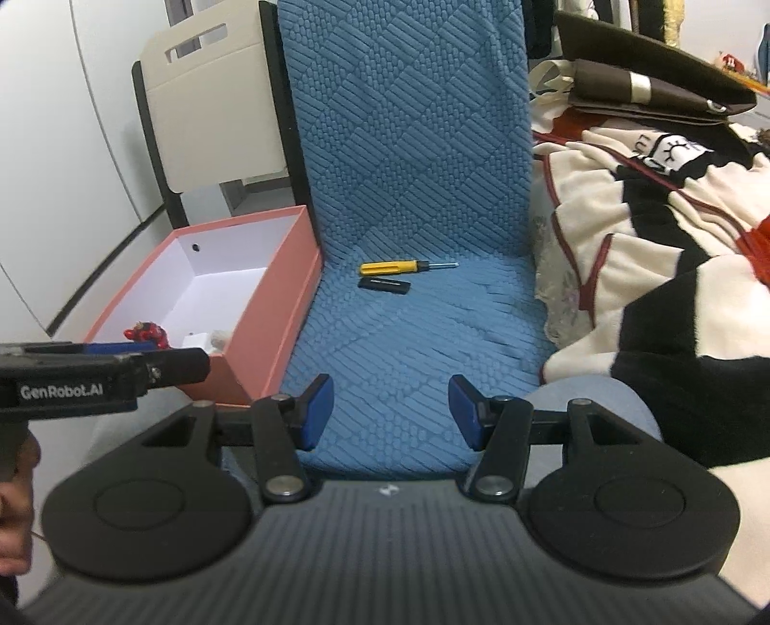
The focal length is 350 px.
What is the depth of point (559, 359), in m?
0.29
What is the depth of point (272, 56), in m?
0.43
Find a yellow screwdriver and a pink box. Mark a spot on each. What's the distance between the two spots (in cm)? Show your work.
Yellow screwdriver: pixel (391, 268), depth ≈ 57.8 cm
Pink box: pixel (234, 255), depth ≈ 62.4 cm
Difference in the image plane ≈ 30.4 cm
Depth difference = 62.4 - 57.8 = 4.6 cm
Straight-line distance = √(difference in the image plane² + depth difference²) = √(30.4² + 4.6²) = 30.7 cm
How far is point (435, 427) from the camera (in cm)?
39.1
